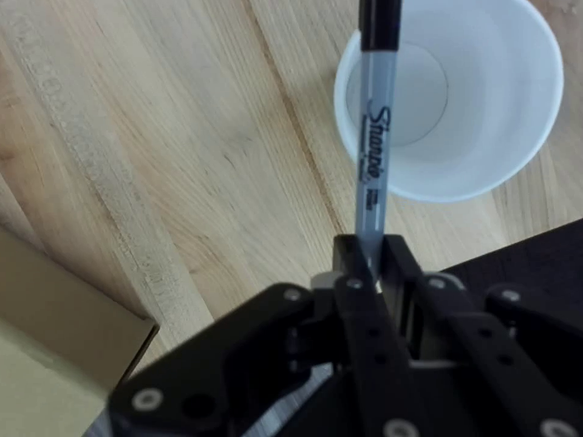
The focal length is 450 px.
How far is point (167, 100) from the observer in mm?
282

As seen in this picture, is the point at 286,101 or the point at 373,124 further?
the point at 286,101

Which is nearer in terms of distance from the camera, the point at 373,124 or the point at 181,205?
the point at 373,124

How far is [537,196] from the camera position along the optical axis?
295mm

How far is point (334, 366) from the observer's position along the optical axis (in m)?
0.115

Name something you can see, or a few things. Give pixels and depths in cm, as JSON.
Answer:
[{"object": "pen", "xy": [376, 133], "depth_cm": 14.6}]

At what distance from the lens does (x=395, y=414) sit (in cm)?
7.2

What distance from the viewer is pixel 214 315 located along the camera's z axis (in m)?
0.322

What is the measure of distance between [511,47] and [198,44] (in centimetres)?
17.6

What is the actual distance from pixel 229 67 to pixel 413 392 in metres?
0.242

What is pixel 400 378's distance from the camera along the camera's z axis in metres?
0.083

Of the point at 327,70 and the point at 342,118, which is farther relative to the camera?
the point at 327,70

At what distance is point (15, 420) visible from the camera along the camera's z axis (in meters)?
0.247

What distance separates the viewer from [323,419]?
8.2cm

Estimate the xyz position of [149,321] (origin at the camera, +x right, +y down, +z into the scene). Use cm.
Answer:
(-10.2, 7.4, 32.0)

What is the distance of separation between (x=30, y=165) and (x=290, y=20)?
19.3cm

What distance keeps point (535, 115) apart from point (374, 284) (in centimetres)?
10.6

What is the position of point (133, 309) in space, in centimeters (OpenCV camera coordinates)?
(-11.4, 6.6, 32.2)
